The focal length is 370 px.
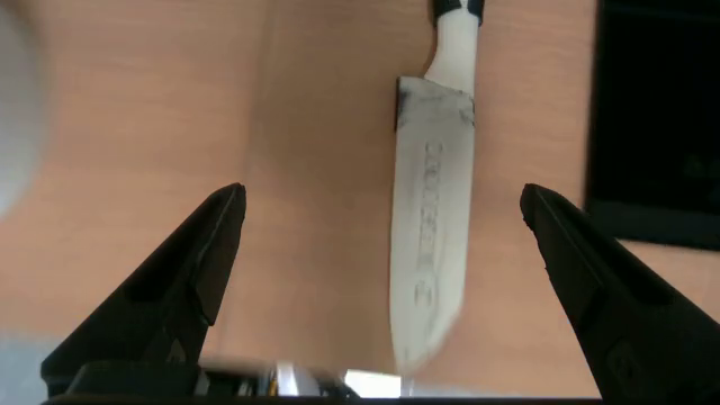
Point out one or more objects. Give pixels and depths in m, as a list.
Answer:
- knife (433,225): 0.224 m

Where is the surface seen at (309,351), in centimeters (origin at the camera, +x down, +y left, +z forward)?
(9.4, 3.0, 22.6)

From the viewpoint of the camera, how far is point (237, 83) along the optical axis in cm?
24.3

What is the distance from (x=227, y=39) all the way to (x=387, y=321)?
21.2 centimetres

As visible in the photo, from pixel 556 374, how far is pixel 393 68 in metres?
0.224

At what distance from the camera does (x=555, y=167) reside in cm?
24.2

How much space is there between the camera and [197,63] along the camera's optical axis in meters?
0.244

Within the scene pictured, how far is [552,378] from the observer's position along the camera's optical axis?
230 millimetres

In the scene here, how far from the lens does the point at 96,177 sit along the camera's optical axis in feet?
0.761

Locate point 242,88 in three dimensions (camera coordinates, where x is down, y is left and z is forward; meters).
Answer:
(-0.073, 0.077, 0.242)

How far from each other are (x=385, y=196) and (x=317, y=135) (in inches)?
2.32

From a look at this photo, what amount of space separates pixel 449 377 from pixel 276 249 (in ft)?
0.442

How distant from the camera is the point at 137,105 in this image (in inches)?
9.40

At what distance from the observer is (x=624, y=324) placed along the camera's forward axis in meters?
0.078

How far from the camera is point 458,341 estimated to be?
0.755 feet
